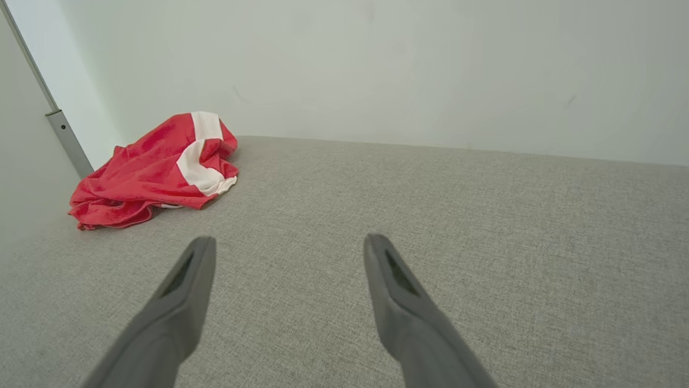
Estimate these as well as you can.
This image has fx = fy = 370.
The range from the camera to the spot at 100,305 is 26.2 centimetres.
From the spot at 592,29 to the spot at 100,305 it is 59.7 centimetres.
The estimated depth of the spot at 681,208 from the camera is 26.6 centimetres.
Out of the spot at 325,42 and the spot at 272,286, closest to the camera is the spot at 272,286.
